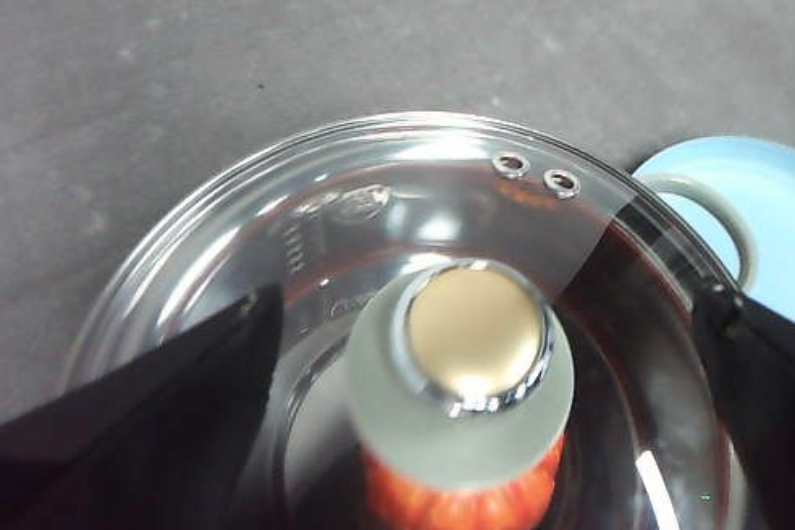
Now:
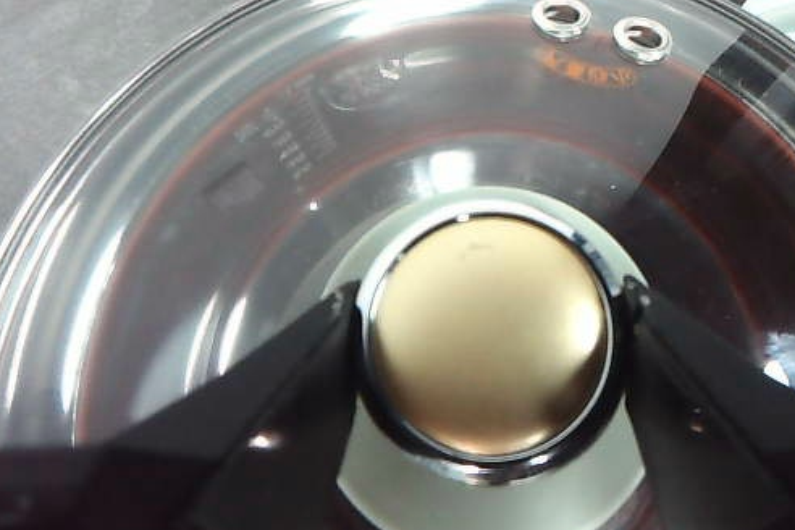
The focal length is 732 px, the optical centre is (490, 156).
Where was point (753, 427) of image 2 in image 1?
on the gripper
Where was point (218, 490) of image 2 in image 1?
on the gripper
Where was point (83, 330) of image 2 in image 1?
hidden
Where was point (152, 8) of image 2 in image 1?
[163, 139]
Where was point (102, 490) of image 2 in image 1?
on the gripper
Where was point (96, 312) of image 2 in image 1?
hidden
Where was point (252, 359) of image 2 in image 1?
on the gripper
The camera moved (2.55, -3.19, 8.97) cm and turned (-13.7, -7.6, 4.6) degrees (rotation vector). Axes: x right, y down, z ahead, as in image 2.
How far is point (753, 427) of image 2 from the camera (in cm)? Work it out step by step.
Same point in image 1: it moves with the camera, so can't triangulate
Depth by eye ≈ 8.3 cm
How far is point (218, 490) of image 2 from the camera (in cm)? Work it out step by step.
Same point in image 1: it moves with the camera, so can't triangulate
Depth by eye ≈ 8.1 cm
